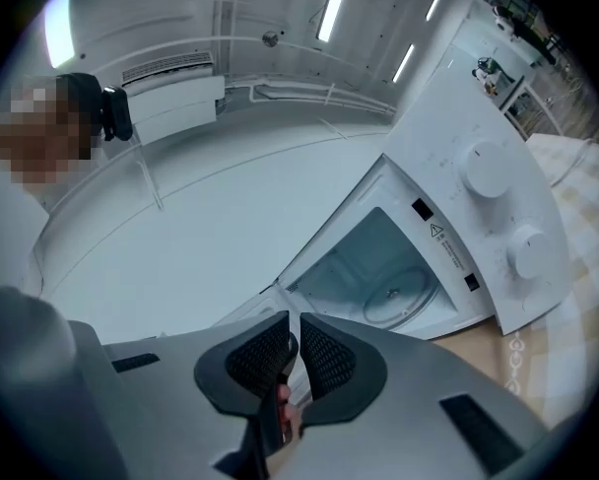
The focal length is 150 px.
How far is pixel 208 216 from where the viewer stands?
96.0 cm

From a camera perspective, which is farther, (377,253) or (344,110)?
(344,110)

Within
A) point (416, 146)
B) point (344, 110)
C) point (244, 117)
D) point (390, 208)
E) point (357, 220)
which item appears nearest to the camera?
point (416, 146)

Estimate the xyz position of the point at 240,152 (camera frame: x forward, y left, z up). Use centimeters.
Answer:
(136.6, 61.0, 92.3)

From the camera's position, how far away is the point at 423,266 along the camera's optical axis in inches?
11.31

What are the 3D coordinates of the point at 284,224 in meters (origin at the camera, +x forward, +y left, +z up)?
(1.084, 0.112, 0.116)

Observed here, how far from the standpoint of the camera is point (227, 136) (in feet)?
4.79

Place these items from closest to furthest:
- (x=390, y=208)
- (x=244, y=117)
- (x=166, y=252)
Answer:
(x=390, y=208) → (x=166, y=252) → (x=244, y=117)

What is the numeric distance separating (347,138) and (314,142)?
0.77 metres

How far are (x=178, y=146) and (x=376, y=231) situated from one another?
206.3cm

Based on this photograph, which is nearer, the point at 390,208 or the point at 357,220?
the point at 390,208

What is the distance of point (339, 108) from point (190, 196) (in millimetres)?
3706

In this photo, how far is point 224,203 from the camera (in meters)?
1.04

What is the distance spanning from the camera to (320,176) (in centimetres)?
145.9

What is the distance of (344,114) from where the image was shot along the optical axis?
270.3cm

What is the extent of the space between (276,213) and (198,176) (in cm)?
79.7

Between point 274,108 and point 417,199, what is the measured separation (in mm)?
2986

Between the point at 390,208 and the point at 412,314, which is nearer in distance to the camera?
the point at 390,208

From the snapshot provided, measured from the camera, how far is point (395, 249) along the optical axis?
0.39m

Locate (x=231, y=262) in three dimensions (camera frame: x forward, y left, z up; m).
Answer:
(0.860, 0.420, -0.140)

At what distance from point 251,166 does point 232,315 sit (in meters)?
1.38

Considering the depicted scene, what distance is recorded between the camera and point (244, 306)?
0.956 ft

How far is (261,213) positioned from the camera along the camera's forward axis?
107.8 cm
